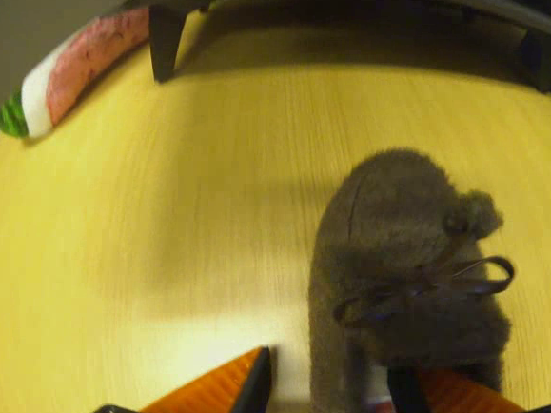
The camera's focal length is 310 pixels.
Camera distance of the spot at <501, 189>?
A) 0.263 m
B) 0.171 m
B) 0.171 m
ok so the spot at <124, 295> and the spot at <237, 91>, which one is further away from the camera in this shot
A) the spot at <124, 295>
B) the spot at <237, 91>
B) the spot at <237, 91>
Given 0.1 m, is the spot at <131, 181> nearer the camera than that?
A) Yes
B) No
B) No
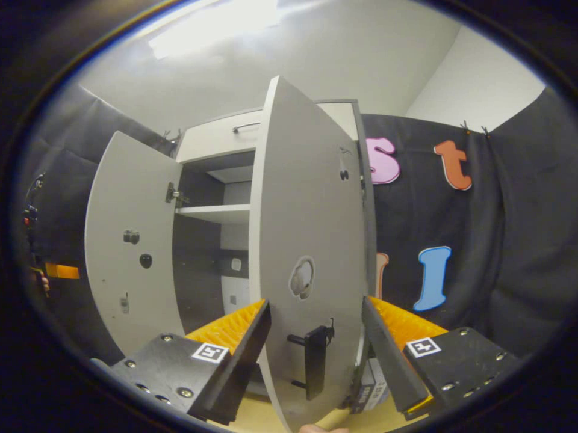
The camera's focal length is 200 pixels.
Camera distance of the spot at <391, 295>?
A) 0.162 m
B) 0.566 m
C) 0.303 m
B) 0.566 m
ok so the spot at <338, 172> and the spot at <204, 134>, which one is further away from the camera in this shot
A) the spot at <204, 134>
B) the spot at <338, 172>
A) the spot at <204, 134>
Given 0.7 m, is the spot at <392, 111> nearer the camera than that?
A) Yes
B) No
B) No
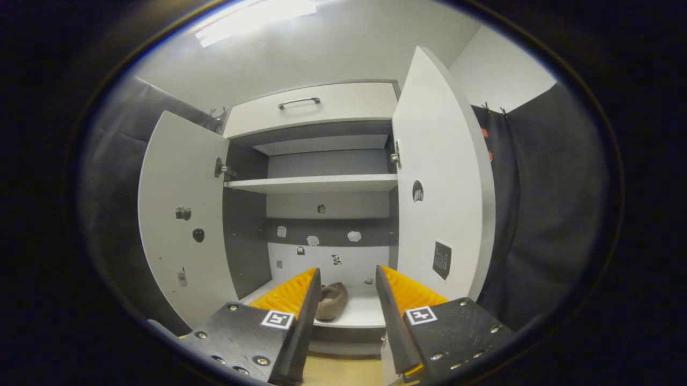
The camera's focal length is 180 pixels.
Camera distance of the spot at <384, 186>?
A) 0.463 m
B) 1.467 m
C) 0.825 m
A) 0.463 m
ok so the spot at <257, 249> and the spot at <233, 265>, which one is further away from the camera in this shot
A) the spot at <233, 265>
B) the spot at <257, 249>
B) the spot at <257, 249>
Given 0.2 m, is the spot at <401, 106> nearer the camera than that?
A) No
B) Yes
A) No
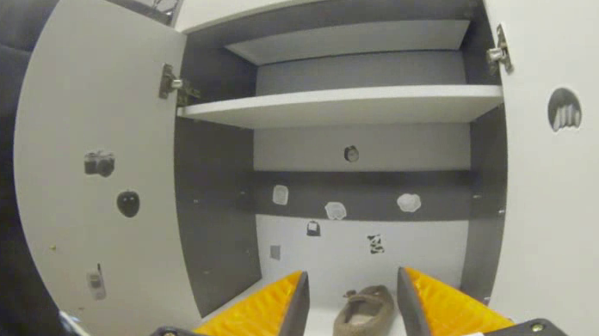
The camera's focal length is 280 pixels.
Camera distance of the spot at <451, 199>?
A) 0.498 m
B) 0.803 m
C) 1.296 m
A) 0.498 m
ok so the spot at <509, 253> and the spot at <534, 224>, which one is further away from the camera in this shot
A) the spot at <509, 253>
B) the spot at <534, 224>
A) the spot at <509, 253>
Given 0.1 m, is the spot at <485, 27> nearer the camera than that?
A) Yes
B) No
B) No
